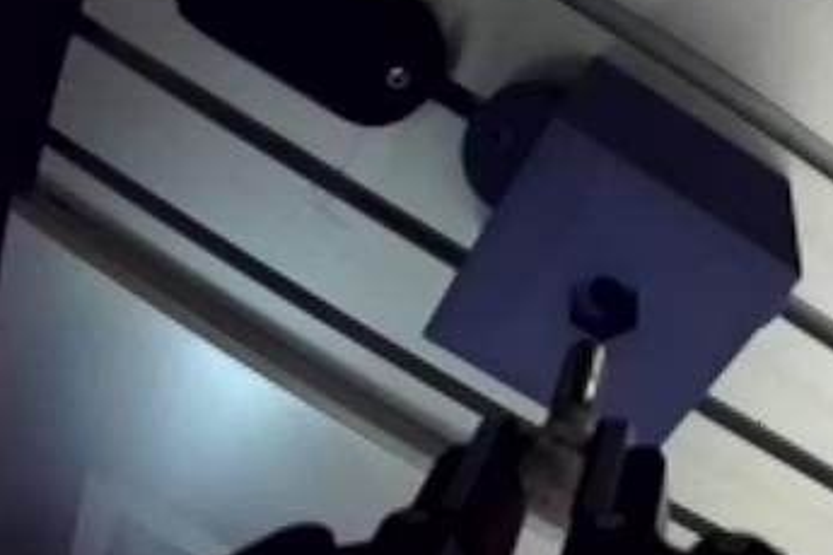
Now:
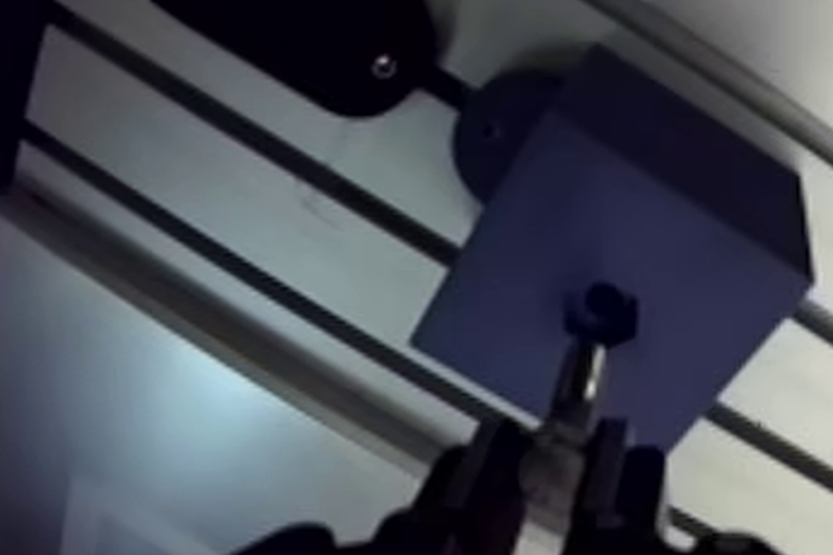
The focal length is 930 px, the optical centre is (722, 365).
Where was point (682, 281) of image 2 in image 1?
[679, 275]
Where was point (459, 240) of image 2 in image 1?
[468, 242]
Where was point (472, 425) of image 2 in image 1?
[474, 422]
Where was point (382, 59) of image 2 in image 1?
[396, 70]
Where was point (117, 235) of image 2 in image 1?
[135, 238]
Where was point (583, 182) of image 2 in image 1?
[588, 183]
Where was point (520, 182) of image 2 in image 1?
[527, 186]
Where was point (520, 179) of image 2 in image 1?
[527, 184]
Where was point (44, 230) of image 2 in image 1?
[65, 233]
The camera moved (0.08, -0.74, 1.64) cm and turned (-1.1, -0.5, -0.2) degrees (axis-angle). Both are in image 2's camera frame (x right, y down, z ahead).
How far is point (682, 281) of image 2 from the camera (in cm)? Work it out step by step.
Same point in image 1: (679, 275)
Lens distortion: small
Without the rotation = (679, 275) rotated by (1.1, 0.5, 0.2) degrees = (687, 257)
Disparity in y = 257 - 281 = -24 px
Pixels from centre = 257 - 365 = -108 px
Depth = (focal length · move down - pixels from centre · move ahead) / disparity = (930 · (-0.74) - (-108) · 1.64) / (-24) = (-688.2 - (-177.12)) / (-24) = -511.08 / (-24) = 21.3 cm
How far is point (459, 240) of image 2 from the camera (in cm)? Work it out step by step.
Same point in image 1: (468, 242)
Lens distortion: too large to triangulate
Estimated depth ≈ 29.2 cm
